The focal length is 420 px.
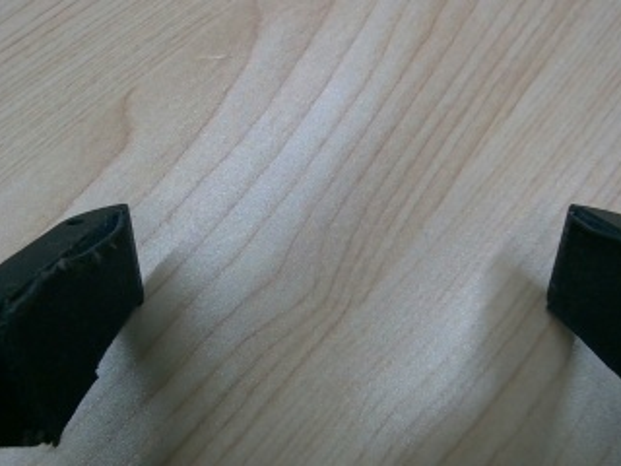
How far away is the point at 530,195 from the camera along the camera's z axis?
0.10 metres

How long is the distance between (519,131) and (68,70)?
0.13 m

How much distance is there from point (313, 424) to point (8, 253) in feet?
0.26

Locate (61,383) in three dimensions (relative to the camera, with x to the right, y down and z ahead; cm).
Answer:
(-3.6, 2.2, 6.1)

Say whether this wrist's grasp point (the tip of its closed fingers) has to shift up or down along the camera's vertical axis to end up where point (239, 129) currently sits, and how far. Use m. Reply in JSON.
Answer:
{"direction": "up", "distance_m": 0.023}

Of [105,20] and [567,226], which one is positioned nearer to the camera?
[567,226]

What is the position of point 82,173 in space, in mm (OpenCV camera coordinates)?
(-58, -15, 107)

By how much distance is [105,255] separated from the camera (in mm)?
72

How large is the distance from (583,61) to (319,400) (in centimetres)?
12.0

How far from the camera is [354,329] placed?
0.09m

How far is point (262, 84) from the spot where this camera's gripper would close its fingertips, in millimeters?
43

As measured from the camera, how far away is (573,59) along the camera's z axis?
121mm

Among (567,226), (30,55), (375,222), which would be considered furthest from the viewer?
(30,55)

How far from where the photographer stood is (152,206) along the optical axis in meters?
0.10

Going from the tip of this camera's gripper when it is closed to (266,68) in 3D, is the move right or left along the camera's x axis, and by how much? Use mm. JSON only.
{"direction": "left", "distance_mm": 18}

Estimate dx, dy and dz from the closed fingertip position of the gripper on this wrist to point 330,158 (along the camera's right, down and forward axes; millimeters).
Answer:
(-1, -15, 1)

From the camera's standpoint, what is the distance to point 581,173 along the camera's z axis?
10.7 cm

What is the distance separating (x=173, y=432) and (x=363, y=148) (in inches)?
3.10

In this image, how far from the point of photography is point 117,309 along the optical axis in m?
0.08

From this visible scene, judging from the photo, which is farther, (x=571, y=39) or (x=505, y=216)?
(x=571, y=39)

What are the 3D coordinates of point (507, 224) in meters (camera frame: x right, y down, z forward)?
(0.048, -0.002, 0.102)

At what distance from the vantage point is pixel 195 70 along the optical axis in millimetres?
120

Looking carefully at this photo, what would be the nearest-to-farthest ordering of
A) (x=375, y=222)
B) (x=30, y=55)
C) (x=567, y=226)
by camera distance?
(x=567, y=226) → (x=375, y=222) → (x=30, y=55)

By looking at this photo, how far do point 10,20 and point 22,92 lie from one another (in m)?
0.03

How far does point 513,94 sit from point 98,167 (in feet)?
0.37

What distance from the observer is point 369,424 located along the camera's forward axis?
0.09 meters
